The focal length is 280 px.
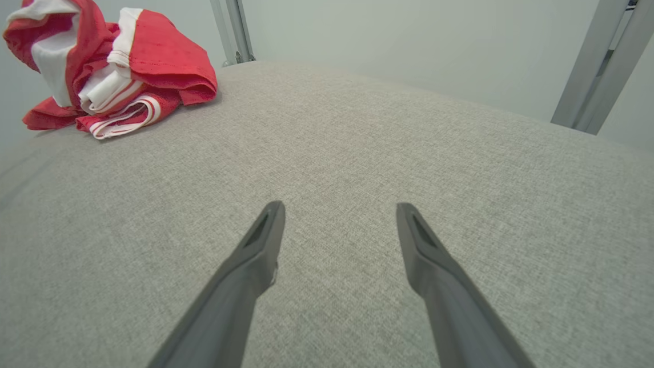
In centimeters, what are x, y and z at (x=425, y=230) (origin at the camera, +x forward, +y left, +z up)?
(9.1, -3.2, -1.5)

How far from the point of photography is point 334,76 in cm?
40.2

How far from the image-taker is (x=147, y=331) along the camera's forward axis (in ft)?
0.443

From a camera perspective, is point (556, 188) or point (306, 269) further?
point (556, 188)

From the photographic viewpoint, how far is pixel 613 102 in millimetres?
423

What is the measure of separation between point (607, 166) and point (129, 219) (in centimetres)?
34.4

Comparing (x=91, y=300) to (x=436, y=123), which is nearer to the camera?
(x=91, y=300)

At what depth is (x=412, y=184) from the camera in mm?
190

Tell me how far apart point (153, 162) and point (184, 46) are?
0.579 ft

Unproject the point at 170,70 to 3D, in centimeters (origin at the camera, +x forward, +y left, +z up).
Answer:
(30.3, 16.8, 12.3)

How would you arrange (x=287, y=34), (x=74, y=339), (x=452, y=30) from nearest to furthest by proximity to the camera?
(x=74, y=339) < (x=452, y=30) < (x=287, y=34)

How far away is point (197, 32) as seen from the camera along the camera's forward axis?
2.877 ft

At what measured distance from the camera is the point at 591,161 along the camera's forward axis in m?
0.202

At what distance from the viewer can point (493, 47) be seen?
0.509 m

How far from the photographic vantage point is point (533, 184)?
18.2 centimetres

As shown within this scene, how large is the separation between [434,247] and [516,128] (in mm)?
226

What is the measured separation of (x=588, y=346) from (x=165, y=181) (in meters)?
0.270

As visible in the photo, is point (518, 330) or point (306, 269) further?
point (306, 269)

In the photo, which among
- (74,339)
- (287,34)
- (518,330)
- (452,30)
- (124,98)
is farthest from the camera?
(287,34)

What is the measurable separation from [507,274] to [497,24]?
0.525m

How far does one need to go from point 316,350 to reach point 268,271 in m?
0.057

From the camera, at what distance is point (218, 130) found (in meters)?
0.281

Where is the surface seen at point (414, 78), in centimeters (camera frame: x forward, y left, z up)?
(64.9, -20.2, 24.3)
